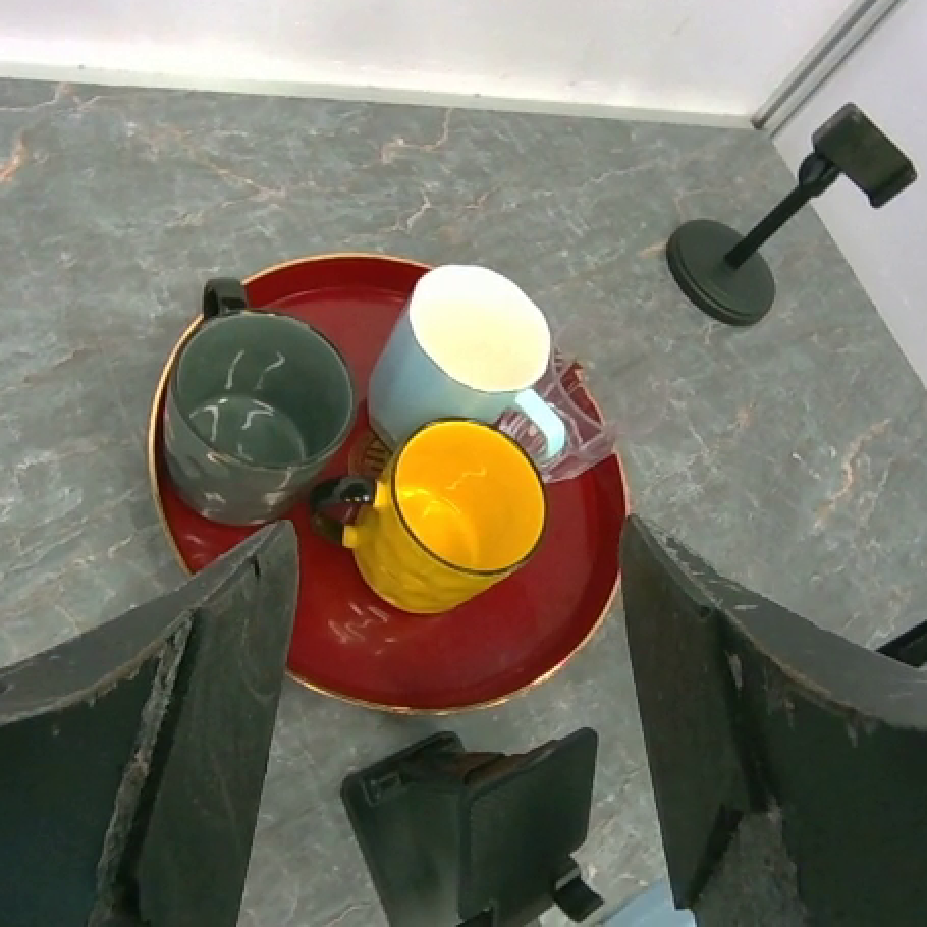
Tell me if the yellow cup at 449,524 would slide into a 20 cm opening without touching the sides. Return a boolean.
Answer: true
